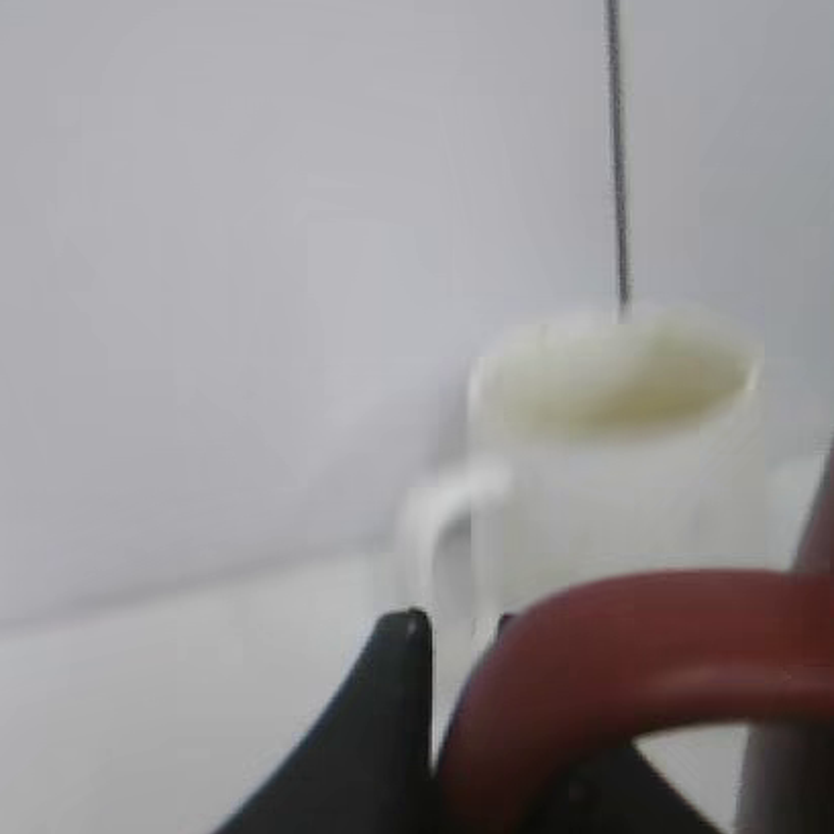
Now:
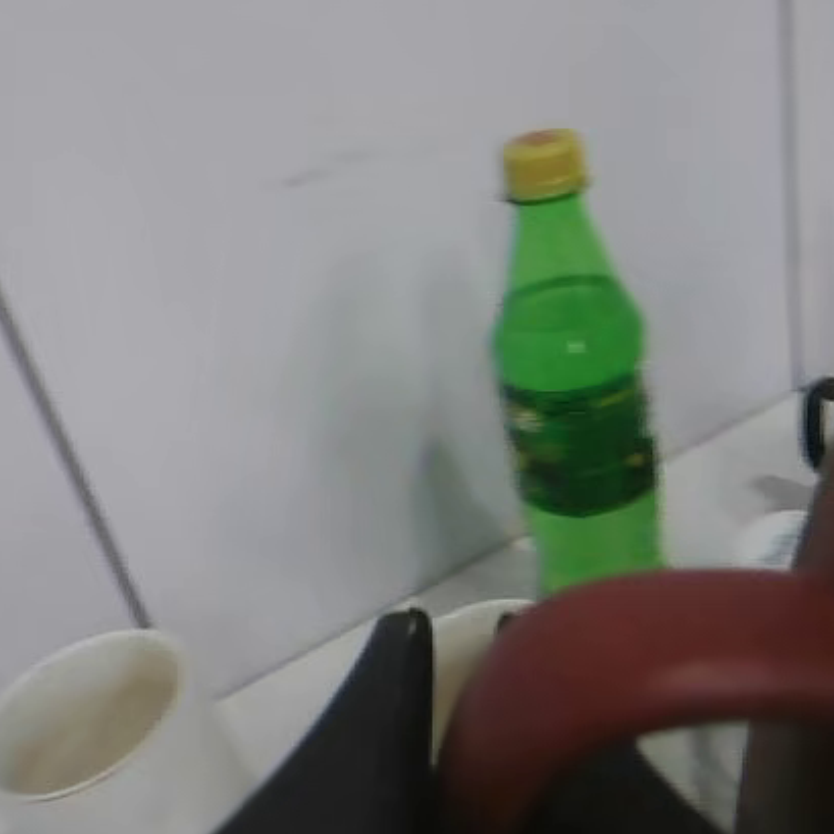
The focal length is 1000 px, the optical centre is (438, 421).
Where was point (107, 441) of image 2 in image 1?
[664, 67]
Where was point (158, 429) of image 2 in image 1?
[726, 69]
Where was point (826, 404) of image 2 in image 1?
out of view
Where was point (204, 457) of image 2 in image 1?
[765, 131]
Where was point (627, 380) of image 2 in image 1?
out of view
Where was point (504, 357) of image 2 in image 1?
out of view
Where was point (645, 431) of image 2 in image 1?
out of view
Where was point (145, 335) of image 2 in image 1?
out of view
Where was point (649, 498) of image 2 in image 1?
out of view
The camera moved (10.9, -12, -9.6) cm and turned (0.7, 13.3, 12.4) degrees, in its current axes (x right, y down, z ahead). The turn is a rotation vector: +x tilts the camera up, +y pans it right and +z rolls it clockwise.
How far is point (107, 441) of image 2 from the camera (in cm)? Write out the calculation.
In image 1: (664, 67)
Lens distortion: small
With the camera's turn undone = (664, 67) rotated by (-0.7, -13.3, -12.4) degrees = (352, 72)
Parallax in y = 72 − 441 = -369 px
Pixels from centre = 72 − 421 = -349 px
Depth = (focal length × move down − pixels from centre × move ahead) / parallax = (1000 × (-12) − (-349) × (-9.6)) / (-369) = (-12000 − 3350.4) / (-369) = -15350.4 / (-369) = 41.6 cm
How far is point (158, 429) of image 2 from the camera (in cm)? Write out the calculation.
In image 1: (726, 69)
Lens distortion: small
With the camera's turn undone = (726, 69) rotated by (-0.7, -13.3, -12.4) degrees = (410, 66)
Parallax in y = 66 − 429 = -363 px
Pixels from centre = 66 − 421 = -355 px
Depth = (focal length × move down − pixels from centre × move ahead) / parallax = (1000 × (-12) − (-355) × (-9.6)) / (-363) = (-12000 − 3408) / (-363) = -15408 / (-363) = 42.4 cm
